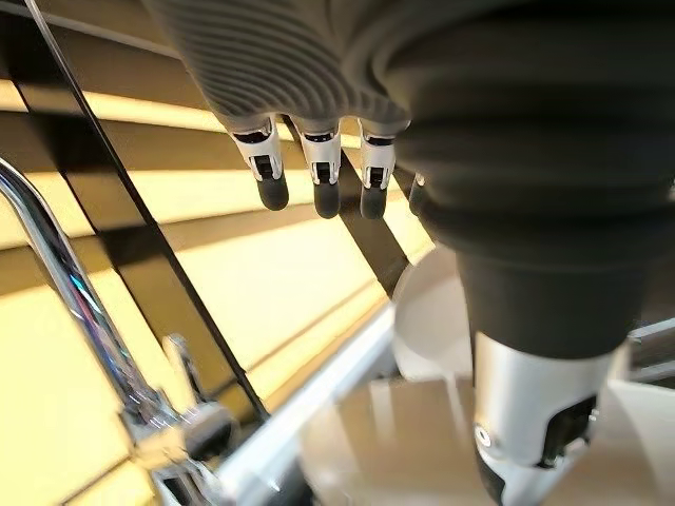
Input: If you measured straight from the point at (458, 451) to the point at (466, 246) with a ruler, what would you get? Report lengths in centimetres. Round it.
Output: 11 cm
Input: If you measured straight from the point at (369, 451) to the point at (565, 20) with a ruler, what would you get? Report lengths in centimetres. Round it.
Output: 16 cm
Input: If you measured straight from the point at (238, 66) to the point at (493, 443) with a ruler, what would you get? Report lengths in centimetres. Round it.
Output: 12 cm
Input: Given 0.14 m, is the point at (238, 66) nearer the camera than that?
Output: Yes
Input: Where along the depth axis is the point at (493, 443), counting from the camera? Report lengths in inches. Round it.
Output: 4 in
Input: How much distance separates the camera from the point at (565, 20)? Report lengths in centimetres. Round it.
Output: 4 cm
